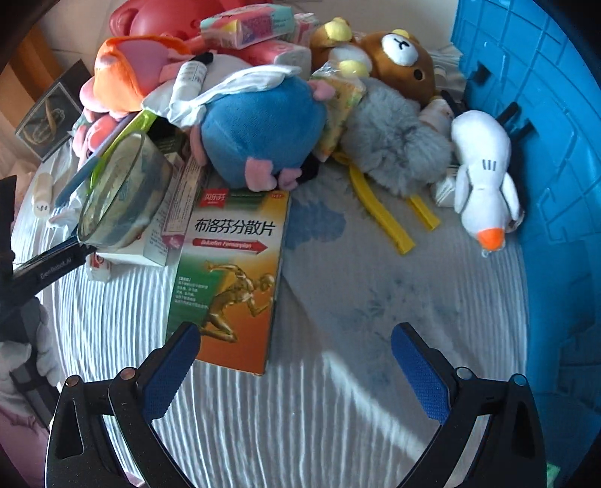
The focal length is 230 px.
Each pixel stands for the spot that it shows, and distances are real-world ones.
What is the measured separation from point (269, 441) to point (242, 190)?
0.206 metres

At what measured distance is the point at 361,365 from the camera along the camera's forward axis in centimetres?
15.3

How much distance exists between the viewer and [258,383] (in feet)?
0.505

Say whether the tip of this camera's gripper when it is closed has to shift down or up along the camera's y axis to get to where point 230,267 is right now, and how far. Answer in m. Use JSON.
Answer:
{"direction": "up", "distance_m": 0.028}

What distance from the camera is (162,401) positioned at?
6.2 cm

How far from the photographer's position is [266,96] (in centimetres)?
12.3

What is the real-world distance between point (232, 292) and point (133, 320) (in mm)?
115

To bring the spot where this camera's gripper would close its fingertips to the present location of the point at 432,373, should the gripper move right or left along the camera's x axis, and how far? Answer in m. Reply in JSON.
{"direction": "right", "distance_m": 0.048}

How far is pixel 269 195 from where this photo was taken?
179mm

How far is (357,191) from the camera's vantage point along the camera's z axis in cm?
19.2

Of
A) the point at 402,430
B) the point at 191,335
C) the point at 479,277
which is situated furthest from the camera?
the point at 479,277

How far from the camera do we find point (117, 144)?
0.148 metres

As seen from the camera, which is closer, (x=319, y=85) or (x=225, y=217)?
(x=319, y=85)

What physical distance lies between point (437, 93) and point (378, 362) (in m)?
0.301

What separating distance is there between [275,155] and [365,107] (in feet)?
0.247

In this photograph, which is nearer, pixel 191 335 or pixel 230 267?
pixel 191 335

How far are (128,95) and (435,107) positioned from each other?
328 mm

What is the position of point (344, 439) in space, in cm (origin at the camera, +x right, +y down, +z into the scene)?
(3.7, 14.3, 13.5)

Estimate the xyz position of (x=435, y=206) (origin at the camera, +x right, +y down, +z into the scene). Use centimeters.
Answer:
(13.1, -4.6, 18.7)

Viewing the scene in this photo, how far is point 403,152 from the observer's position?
0.141 m

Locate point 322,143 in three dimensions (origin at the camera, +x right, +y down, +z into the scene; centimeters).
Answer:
(2.1, -9.1, 17.5)

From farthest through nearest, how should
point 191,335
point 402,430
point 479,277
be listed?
1. point 479,277
2. point 402,430
3. point 191,335

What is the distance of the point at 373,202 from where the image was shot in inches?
7.27

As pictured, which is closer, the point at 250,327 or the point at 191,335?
the point at 191,335

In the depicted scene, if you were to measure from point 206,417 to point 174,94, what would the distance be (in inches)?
10.68

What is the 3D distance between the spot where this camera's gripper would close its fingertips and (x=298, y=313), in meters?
0.040

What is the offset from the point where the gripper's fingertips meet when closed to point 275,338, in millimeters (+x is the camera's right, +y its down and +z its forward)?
(-16, 25, 35)
